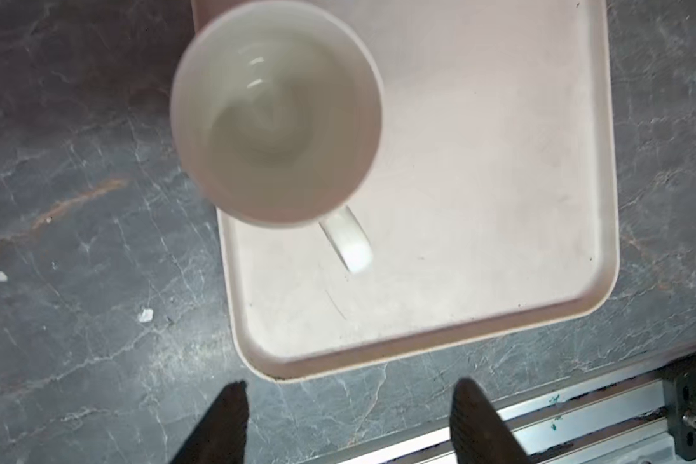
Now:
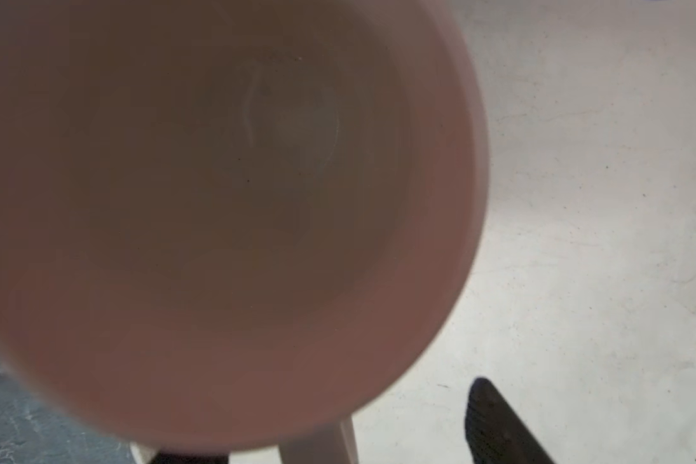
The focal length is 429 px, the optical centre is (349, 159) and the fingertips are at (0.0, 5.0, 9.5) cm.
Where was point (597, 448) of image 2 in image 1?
[527, 271]
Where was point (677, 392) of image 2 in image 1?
[563, 218]
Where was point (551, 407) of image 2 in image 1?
[491, 253]
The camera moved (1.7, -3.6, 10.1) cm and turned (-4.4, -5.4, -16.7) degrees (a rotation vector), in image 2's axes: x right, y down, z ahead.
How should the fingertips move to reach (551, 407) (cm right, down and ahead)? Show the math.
In image 1: (491, 253)
Lens distortion: small
With the camera's turn undone = (491, 253) rotated by (4.4, 5.4, 16.7) degrees = (505, 265)
Parallax in y = 265 - 407 = -142 px
Pixels from centre = 265 - 159 = 106 px
Depth = (focal length * move down - pixels from centre * move ahead) / parallax = (429 * (-3.6) - 106 * 10.1) / (-142) = (-1544.4 - 1070.6) / (-142) = -2615 / (-142) = 18.4 cm
Right of the camera: about 8.7 cm
Down from the camera: about 10.0 cm
Offset = (right, down, depth) - fingertips = (8.7, 10.0, 18.4) - (0.0, 5.0, 9.5) = (8.7, 5.0, 8.9) cm
Between the fingers? no
